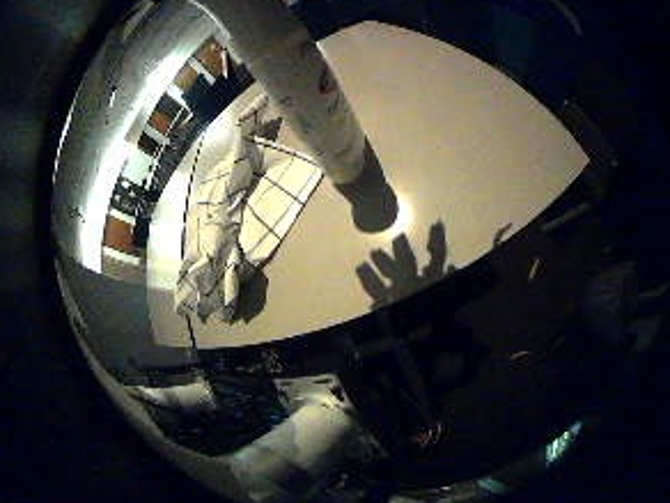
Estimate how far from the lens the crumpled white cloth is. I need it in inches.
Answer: 8.9 in
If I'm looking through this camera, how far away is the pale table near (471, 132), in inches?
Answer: 5.2 in
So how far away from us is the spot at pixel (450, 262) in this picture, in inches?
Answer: 5.5 in
